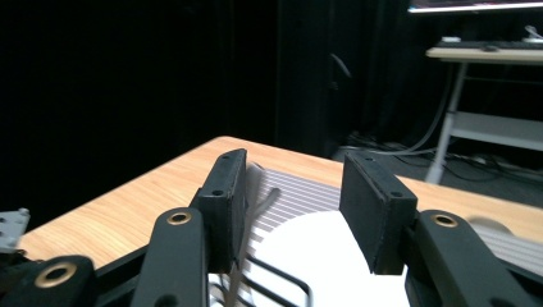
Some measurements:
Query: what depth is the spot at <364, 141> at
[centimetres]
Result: Close to 210.9 cm.
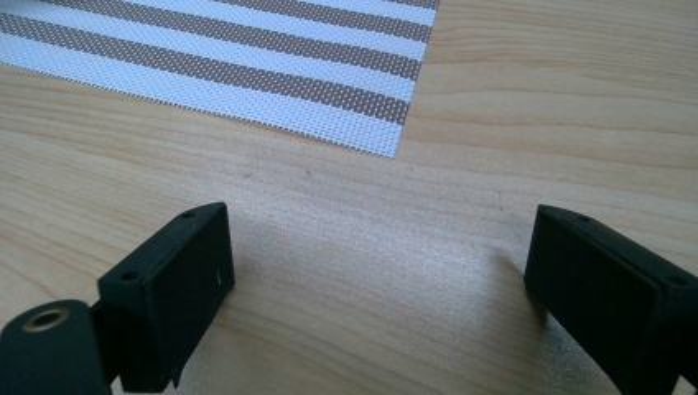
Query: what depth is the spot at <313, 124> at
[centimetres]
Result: Close to 12.8 cm.
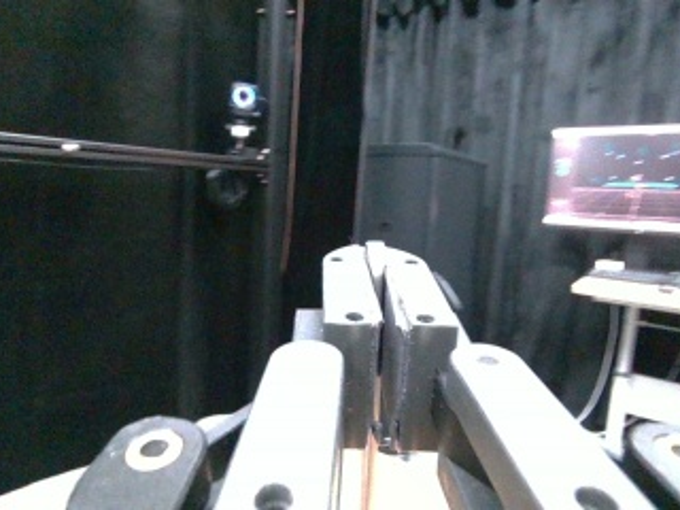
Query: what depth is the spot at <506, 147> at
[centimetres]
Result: Close to 204.0 cm.
